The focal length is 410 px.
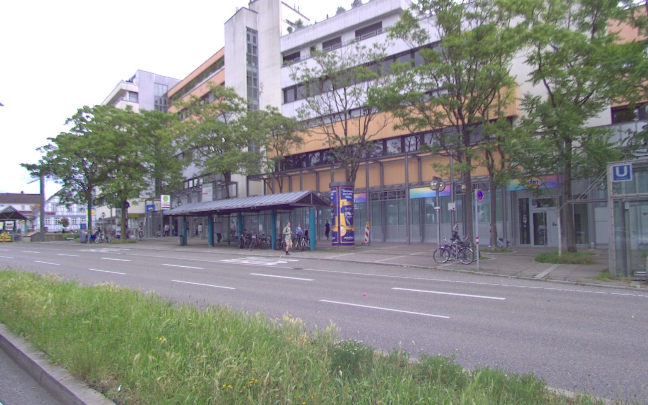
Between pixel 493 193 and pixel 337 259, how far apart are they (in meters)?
9.99

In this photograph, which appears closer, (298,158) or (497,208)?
(497,208)

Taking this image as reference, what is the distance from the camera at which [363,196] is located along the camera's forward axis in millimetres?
31857

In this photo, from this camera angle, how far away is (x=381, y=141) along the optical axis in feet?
112

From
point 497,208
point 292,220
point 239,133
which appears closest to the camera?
point 497,208

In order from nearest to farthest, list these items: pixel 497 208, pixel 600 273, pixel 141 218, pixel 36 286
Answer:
pixel 36 286 < pixel 600 273 < pixel 497 208 < pixel 141 218

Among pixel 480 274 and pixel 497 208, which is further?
pixel 497 208

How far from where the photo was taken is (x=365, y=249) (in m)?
26.8

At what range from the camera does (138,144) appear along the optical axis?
125 feet

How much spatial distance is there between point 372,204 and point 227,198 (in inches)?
515

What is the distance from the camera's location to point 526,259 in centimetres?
1884

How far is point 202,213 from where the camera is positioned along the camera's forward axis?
34.9 m

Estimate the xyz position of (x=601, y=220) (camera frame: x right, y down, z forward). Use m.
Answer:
(16.64, 1.01, 24.06)

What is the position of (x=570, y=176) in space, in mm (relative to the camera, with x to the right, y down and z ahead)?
(12806, -1333, 20961)

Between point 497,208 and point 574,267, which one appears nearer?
point 574,267

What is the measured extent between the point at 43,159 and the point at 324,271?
31.5 m

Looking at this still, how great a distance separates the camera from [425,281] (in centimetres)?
1296

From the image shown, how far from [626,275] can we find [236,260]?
57.9 feet

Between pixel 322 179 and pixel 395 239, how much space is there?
8931 mm

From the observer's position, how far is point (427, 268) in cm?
1648

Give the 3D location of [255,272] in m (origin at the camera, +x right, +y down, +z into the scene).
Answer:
(-2.63, 2.64, 16.01)

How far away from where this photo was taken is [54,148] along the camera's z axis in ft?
134

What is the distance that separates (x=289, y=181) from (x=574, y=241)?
25.0 meters
